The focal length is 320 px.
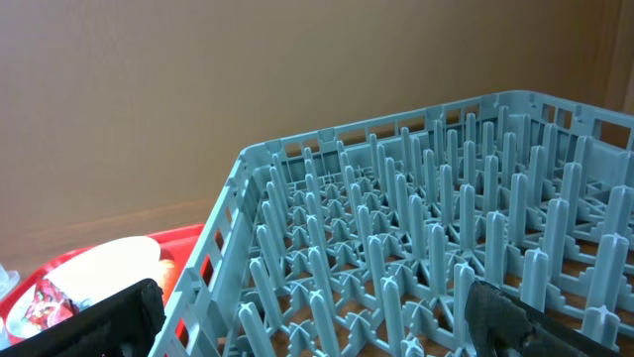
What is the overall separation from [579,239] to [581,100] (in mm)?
388

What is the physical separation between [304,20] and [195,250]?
403mm

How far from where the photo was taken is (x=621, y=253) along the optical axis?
8.72 inches

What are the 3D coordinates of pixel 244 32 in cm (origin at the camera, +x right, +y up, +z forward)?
(-11.5, 24.0, 52.8)

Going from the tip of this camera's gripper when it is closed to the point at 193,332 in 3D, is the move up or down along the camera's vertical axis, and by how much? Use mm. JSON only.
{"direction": "down", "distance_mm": 90}

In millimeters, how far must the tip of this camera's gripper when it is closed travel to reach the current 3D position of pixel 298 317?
249

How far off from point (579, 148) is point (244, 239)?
0.46 metres

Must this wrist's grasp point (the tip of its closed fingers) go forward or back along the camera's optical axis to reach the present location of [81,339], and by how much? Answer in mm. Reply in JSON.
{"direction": "back", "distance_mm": 32}

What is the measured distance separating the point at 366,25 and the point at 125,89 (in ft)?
1.41

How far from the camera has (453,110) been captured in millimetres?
558

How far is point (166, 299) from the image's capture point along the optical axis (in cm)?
36.2

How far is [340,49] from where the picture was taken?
541 mm

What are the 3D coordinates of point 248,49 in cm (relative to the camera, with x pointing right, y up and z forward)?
(-11.0, 21.6, 53.8)

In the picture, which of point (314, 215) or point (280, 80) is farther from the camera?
point (280, 80)

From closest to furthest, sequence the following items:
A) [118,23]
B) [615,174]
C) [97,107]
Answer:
[615,174]
[118,23]
[97,107]

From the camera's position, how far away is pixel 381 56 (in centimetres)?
54.6

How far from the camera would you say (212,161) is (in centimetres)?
62.3

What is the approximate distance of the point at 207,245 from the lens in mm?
318

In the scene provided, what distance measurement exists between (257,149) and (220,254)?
0.26m

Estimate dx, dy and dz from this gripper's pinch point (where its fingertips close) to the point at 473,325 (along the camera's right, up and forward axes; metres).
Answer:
(0.046, -0.008, -0.003)

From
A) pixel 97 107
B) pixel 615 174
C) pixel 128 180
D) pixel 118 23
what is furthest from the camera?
pixel 128 180

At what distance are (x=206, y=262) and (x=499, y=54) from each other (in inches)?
22.32

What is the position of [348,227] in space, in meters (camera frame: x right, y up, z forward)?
(0.044, -0.064, 0.416)

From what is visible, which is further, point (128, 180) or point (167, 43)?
point (128, 180)

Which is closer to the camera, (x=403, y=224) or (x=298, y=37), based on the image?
(x=403, y=224)

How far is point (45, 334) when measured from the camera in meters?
0.06

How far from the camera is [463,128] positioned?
550 mm
